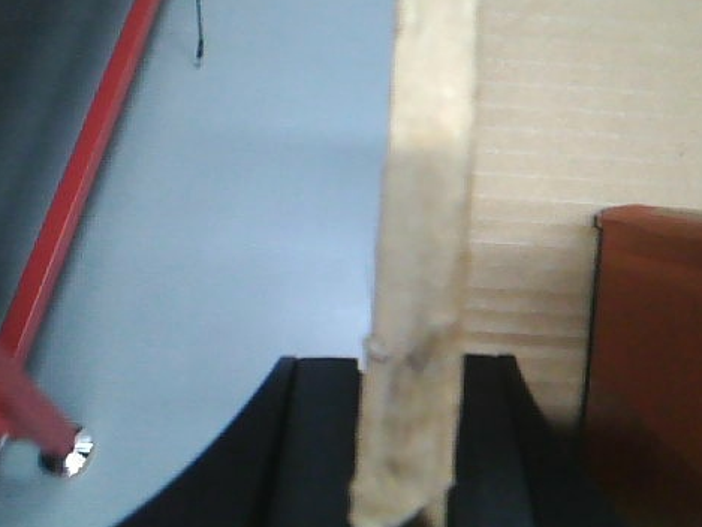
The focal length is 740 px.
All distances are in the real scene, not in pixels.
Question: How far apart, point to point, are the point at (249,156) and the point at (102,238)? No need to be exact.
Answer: About 30cm

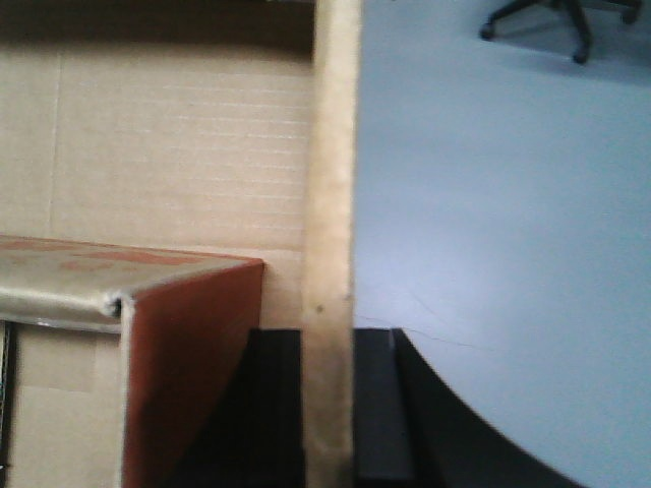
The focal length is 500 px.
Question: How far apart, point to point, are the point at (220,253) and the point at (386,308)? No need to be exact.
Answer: About 90cm

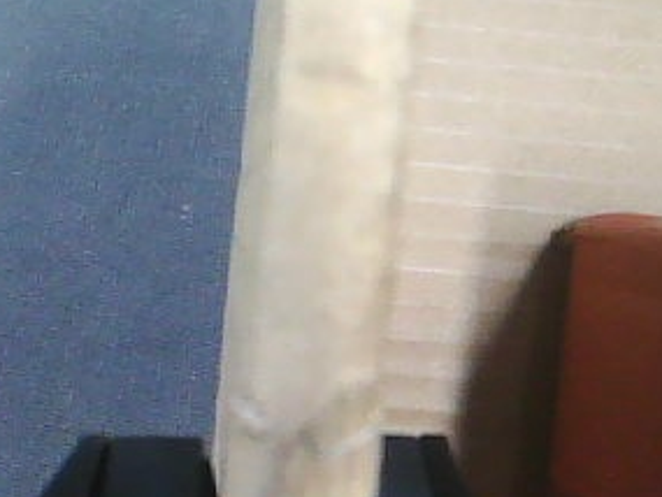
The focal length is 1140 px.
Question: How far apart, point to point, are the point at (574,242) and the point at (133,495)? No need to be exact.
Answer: About 17cm

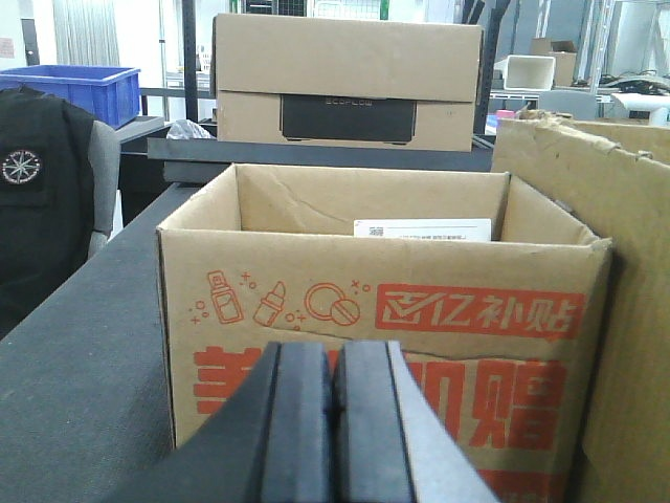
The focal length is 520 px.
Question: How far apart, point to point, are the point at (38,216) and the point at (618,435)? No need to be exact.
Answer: About 104cm

